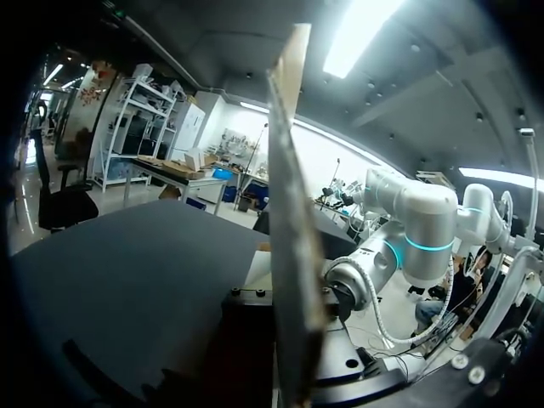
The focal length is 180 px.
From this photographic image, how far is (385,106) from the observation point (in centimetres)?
243.6

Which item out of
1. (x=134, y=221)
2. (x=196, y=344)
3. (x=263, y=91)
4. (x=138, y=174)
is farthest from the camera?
(x=263, y=91)

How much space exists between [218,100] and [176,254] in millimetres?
4713

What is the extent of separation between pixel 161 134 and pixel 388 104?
4.152 m

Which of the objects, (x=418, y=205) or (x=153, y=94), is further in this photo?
(x=153, y=94)

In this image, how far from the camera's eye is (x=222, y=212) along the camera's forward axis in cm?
324.0

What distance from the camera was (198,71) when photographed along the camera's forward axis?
2.836 meters

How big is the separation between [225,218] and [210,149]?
2528 mm

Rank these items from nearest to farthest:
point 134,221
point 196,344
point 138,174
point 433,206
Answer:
1. point 196,344
2. point 433,206
3. point 134,221
4. point 138,174

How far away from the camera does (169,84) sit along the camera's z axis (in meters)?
2.479

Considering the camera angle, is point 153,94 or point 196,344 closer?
point 196,344

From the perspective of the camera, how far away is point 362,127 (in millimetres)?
4248

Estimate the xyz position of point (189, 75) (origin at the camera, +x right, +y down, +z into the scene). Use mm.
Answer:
(-2075, -3126, 2863)

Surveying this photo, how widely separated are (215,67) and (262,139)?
7.848 feet

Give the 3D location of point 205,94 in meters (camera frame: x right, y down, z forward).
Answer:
(-1.949, -3.026, 3.679)

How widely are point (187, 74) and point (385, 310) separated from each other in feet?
18.526

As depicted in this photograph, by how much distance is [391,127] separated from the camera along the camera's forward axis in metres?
3.577

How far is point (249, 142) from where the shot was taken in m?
4.578

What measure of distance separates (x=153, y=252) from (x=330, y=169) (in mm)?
4926

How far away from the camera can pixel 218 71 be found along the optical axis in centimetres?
332.0

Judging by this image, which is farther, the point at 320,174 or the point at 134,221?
the point at 320,174

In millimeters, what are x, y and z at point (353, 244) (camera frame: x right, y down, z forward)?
(535, 249, 1215)

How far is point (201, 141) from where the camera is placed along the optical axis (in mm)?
4019
